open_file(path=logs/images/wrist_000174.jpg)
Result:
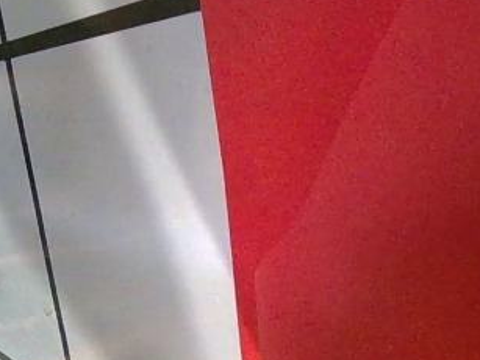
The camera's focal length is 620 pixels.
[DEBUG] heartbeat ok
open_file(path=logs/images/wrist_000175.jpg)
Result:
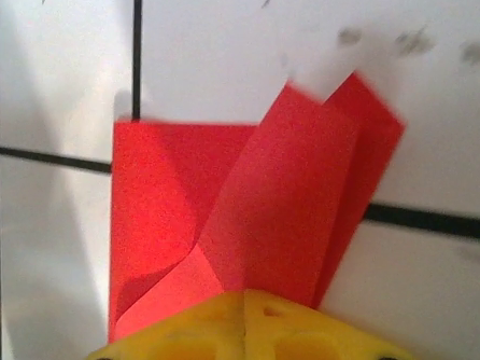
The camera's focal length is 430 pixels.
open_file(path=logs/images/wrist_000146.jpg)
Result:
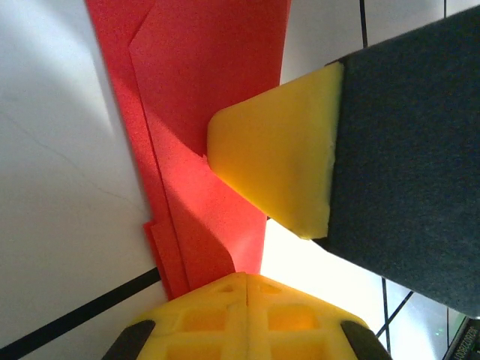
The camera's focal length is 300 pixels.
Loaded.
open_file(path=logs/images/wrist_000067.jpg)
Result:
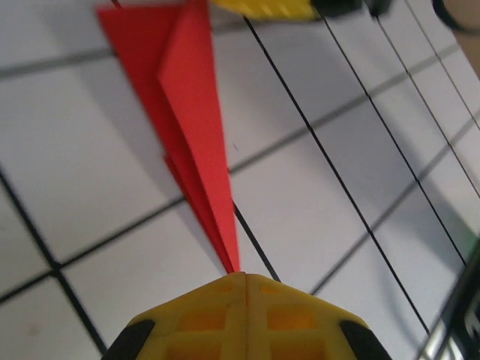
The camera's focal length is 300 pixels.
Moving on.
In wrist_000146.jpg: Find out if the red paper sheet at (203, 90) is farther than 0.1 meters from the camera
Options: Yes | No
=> No
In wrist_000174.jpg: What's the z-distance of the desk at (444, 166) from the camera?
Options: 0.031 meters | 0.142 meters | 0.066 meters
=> 0.066 meters
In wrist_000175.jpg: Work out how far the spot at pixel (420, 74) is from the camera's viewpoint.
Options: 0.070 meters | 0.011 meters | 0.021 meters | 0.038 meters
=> 0.070 meters
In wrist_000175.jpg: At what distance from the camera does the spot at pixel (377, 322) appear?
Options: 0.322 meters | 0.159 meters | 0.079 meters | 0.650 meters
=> 0.079 meters
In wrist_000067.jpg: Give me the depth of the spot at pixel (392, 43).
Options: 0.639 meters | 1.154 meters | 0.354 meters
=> 0.354 meters
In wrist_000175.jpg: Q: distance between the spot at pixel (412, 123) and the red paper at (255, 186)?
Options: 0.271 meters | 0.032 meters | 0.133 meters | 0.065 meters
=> 0.032 meters
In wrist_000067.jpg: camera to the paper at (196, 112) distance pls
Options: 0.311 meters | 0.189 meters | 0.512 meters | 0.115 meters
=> 0.189 meters
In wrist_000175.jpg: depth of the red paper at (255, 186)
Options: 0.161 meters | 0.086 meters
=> 0.086 meters
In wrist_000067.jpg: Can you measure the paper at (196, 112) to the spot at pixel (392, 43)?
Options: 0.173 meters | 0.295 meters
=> 0.295 meters
